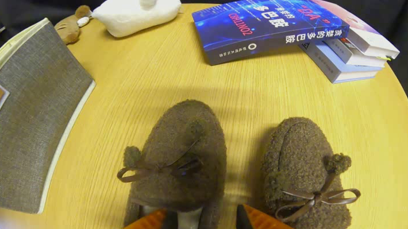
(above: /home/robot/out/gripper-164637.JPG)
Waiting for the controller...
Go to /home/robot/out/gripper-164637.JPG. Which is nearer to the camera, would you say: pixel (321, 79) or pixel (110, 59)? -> Pixel (321, 79).
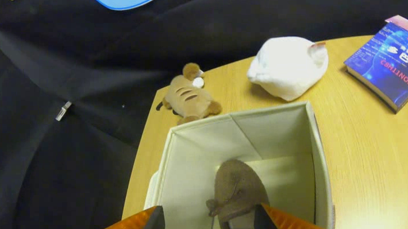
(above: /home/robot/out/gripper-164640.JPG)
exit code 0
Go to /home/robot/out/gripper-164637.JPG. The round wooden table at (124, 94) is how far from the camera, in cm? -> 27.8 centimeters.
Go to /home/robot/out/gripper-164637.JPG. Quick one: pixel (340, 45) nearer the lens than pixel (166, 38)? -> Yes.
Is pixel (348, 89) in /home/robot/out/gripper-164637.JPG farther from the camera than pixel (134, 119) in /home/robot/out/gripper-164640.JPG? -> No.
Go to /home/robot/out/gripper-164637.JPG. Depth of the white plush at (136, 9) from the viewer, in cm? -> 30.5 centimeters.
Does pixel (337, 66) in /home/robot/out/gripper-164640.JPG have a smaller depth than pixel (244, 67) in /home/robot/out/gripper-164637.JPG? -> No.
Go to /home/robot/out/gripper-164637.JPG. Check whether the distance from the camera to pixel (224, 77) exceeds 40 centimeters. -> No.
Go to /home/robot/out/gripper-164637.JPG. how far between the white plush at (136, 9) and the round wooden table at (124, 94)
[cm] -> 21.0 centimeters.
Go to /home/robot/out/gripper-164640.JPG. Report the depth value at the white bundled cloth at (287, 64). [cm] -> 32.2 centimeters.
